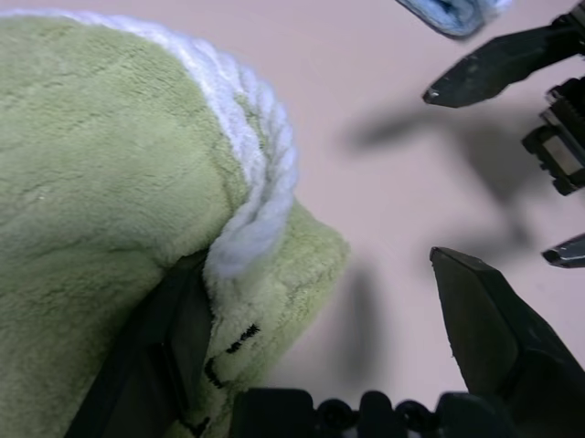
Input: Estimate the distance from the camera to pixel (255, 37).
A. 8.3 cm
B. 13.7 cm
C. 37.3 cm
D. 22.6 cm
Output: D. 22.6 cm
Input: How far away does pixel (322, 22) sit from the point where this was shot?
A. 8.3 cm
B. 14.6 cm
C. 25.5 cm
D. 4.8 cm
Output: C. 25.5 cm
Input: Assess if pixel (194, 231) is at a larger distance from the camera than pixel (356, 43).
A. Yes
B. No
Output: B. No
Input: Please tell me the depth of pixel (480, 307) as seen from the camera.
A. 14.2 cm
B. 5.3 cm
C. 8.7 cm
D. 3.2 cm
Output: C. 8.7 cm
Input: What's the z-distance of pixel (321, 119) from the camera?
A. 8.1 cm
B. 20.8 cm
C. 13.0 cm
D. 5.0 cm
Output: B. 20.8 cm
Input: 10 cm — is pixel (317, 58) closer than that to the camera?
A. No
B. Yes
Output: A. No
